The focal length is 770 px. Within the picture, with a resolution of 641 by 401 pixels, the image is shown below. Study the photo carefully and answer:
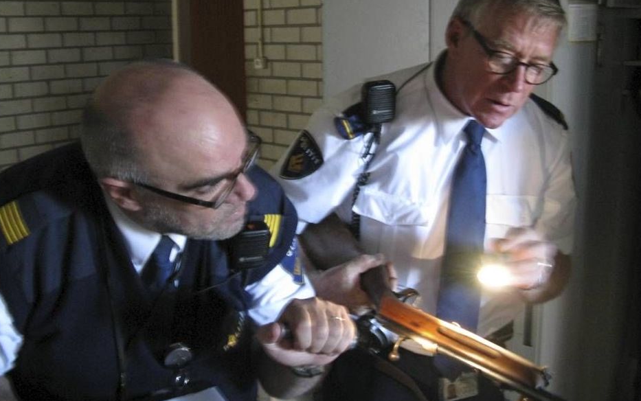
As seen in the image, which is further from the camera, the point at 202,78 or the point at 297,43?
the point at 297,43

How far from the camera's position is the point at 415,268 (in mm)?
1877

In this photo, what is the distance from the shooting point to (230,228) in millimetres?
1525

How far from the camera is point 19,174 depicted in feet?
5.09

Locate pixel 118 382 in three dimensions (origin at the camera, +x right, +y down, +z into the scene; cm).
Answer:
(-40, 36, 152)

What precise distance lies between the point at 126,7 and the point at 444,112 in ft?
11.2

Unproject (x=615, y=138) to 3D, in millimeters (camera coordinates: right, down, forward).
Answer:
(1074, -226, 2771)

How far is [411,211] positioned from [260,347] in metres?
0.49

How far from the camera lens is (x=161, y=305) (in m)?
1.55

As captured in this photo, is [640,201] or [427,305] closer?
[427,305]

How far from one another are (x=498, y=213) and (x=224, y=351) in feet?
2.49

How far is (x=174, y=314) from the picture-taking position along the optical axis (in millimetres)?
1572

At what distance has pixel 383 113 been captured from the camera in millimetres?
1837

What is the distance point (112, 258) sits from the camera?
1.52m

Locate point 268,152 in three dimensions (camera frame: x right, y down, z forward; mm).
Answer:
(-259, -240, 3796)

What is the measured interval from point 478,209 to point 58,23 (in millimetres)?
3352

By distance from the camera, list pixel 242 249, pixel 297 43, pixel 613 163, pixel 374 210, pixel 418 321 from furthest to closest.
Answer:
pixel 297 43, pixel 613 163, pixel 374 210, pixel 242 249, pixel 418 321

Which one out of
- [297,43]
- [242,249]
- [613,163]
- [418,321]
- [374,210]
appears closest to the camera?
[418,321]

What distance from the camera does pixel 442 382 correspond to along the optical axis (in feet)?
6.05

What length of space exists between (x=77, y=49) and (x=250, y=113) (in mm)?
1345

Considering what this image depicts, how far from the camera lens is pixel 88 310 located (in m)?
1.50

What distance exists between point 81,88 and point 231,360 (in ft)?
10.9

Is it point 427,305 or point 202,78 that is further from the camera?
point 427,305
